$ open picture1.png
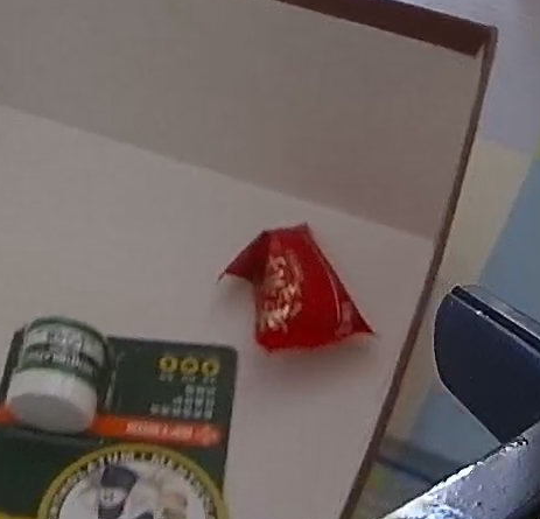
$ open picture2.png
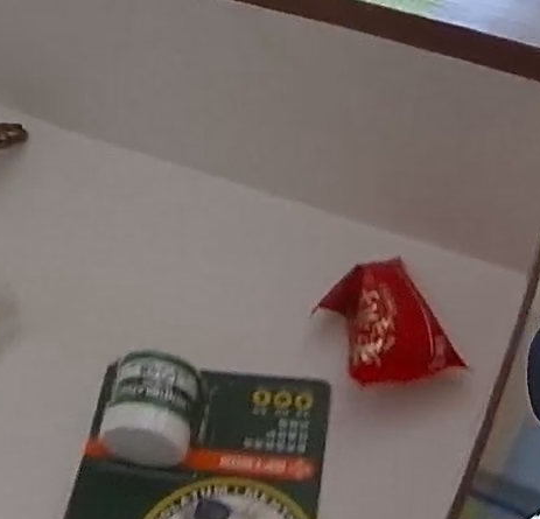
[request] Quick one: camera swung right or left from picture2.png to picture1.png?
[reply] right
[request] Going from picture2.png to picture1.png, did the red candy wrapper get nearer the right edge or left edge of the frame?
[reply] left edge
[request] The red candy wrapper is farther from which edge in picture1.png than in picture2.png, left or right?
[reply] right
